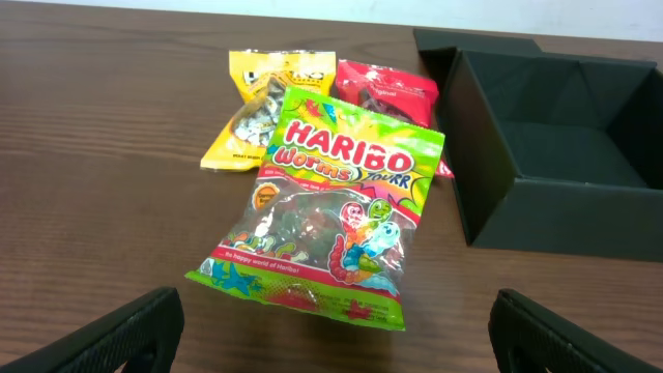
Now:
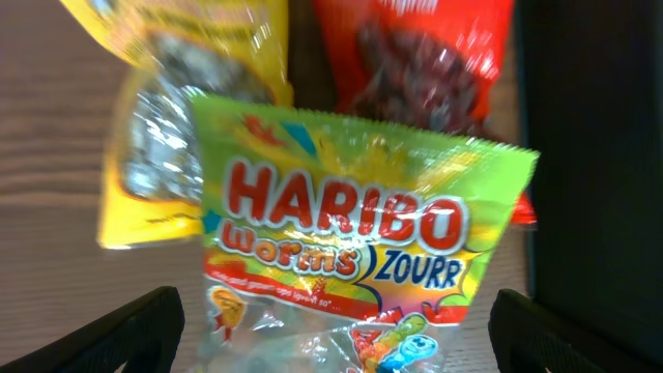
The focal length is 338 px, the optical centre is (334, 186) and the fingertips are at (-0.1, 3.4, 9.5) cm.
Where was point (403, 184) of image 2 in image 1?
[378, 141]
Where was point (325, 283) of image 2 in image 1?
[330, 181]
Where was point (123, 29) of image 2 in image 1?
[255, 86]
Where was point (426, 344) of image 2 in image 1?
[391, 228]
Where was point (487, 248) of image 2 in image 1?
[426, 175]
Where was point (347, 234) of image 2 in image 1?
[346, 161]
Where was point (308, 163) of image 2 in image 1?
[331, 126]
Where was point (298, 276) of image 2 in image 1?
[316, 174]
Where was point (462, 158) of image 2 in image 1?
[408, 133]
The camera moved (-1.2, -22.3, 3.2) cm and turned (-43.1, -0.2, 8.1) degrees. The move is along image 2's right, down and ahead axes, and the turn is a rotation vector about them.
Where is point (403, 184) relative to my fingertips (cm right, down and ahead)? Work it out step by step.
Same point in image 1: (378, 141)
Lens distortion: small
Without the rotation = (378, 141) rotated by (43.1, 0.2, -8.1) degrees = (368, -238)
Disparity in y = -238 − 184 = -422 px
Pixels from centre = -238 − 186 = -424 px
Depth = (focal length × move down − pixels from centre × move ahead) ÷ disparity = (338 × (-22.3) − (-424) × 3.2) ÷ (-422) = (-7537.4 − (-1356.8)) ÷ (-422) = -6180.6 ÷ (-422) = 14.6 cm
Right of the camera = (x − centre x) × depth ÷ focal length = (403 − 334) × 14.6 ÷ 338 = 3.0 cm
Down from the camera = (y − centre y) × depth ÷ focal length = (184 − 186) × 14.6 ÷ 338 = -0.1 cm
From the fingertips = (right, down, depth) − fingertips = (3.0, -0.1, 14.6) − (-0.1, 3.4, 9.5) = (3.1, -3.5, 5.1) cm
Is that point where the fingertips would close? no
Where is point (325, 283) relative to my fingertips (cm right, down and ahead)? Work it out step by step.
Same point in image 1: (330, 181)
Lens distortion: small
Without the rotation = (330, 181) rotated by (43.1, 0.2, -8.1) degrees = (305, -138)
Disparity in y = -138 − 283 = -421 px
Pixels from centre = -138 − 186 = -324 px
Depth = (focal length × move down − pixels from centre × move ahead) ÷ disparity = (338 × (-22.3) − (-324) × 3.2) ÷ (-421) = (-7537.4 − (-1036.8)) ÷ (-421) = -6500.6 ÷ (-421) = 15.4 cm
Right of the camera = (x − centre x) × depth ÷ focal length = (325 − 334) × 15.4 ÷ 338 = -0.4 cm
Down from the camera = (y − centre y) × depth ÷ focal length = (283 − 186) × 15.4 ÷ 338 = 4.4 cm
From the fingertips = (right, down, depth) − fingertips = (-0.4, 4.4, 15.4) − (-0.1, 3.4, 9.5) = (-0.3, 1.0, 5.9) cm
Is that point where the fingertips would close? no
